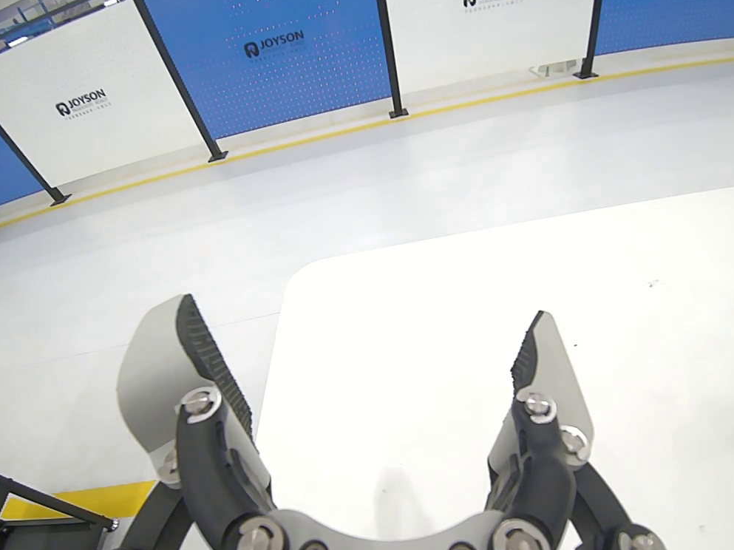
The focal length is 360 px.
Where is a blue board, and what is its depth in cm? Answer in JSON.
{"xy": [276, 36], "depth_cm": 207.5}
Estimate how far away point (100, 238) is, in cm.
208.4
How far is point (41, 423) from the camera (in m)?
1.229
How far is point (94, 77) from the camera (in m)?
2.066
